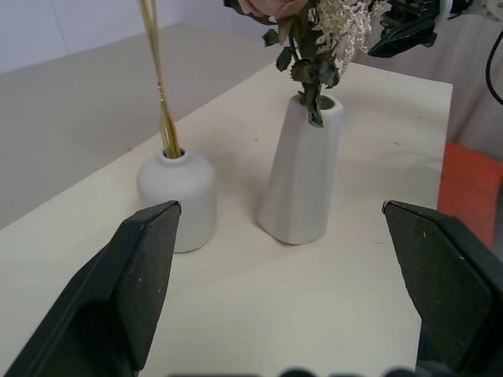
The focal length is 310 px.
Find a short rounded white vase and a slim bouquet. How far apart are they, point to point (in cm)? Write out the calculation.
Short rounded white vase: pixel (295, 204), depth ≈ 28.0 cm
Slim bouquet: pixel (324, 31), depth ≈ 17.8 cm
Offset in the image plane ≈ 10.5 cm
Depth offset = 28.0 − 17.8 = 10.2 cm
Total distance = √(offset in the image plane² + depth offset²) = √(10.5² + 10.2²) = 14.6 cm
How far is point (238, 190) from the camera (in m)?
0.37
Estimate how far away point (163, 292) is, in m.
0.08
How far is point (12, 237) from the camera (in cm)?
30.2
